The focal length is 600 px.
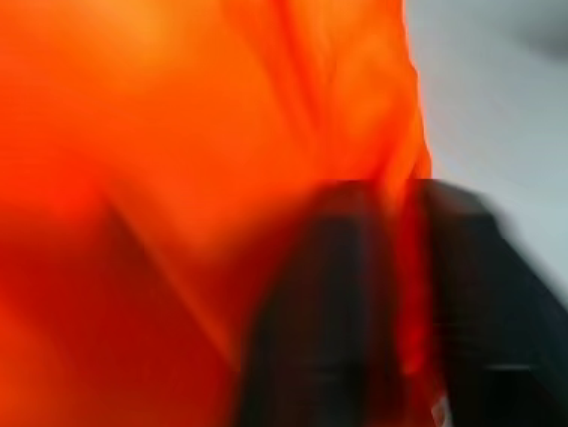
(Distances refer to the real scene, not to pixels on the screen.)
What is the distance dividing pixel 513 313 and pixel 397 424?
2.4cm

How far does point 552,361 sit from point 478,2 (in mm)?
143

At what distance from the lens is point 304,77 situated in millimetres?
106

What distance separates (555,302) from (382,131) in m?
0.051

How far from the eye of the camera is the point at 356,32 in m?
0.116

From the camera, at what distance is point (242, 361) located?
6.8 cm

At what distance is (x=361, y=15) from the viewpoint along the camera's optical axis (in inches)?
4.64

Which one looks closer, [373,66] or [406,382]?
[406,382]

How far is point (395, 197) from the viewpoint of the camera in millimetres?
100

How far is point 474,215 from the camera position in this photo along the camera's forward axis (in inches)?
3.01

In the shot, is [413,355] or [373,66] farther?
[373,66]

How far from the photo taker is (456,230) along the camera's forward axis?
7.5 cm

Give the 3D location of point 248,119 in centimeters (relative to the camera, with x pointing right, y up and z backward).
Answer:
(-0.6, 1.6, -10.3)

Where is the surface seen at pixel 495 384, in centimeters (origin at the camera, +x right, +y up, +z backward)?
(2.2, -1.8, -6.3)

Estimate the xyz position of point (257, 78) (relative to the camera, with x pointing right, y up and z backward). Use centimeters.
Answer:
(-0.5, 2.4, -10.6)

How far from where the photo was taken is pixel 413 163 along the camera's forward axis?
0.110 metres

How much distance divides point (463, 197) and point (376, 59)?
1.83 inches

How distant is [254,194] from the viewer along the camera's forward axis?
3.89 inches

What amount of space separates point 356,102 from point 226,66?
25 mm

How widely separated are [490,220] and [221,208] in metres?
0.043
